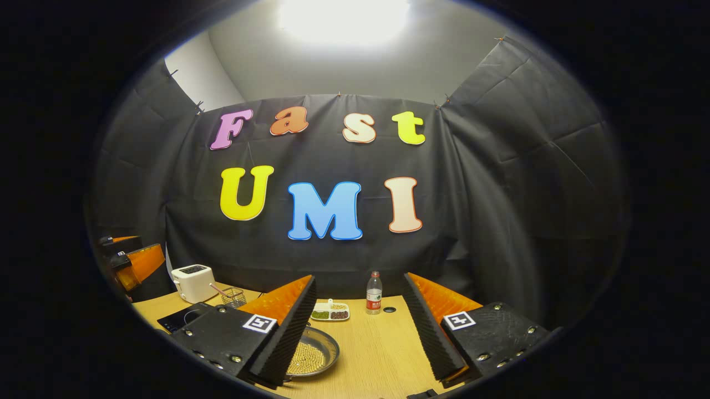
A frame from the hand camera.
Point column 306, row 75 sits 172.7cm from the camera.
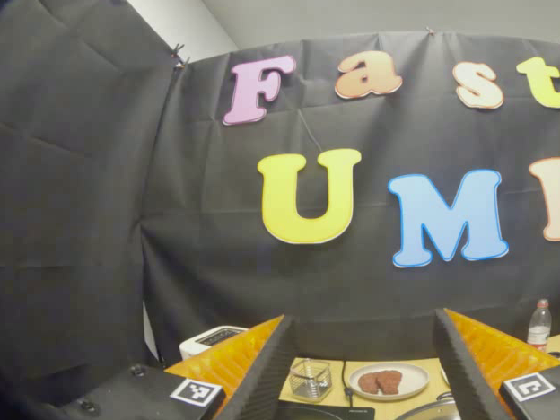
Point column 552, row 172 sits 62.2cm from the camera.
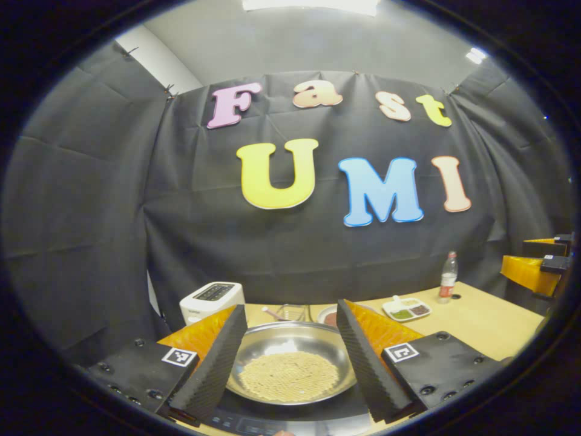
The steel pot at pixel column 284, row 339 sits 37.0cm from the camera.
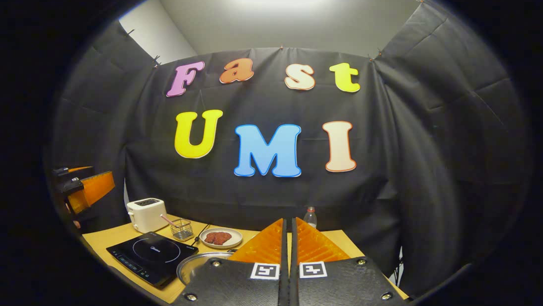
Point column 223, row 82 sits 90.9cm from the camera.
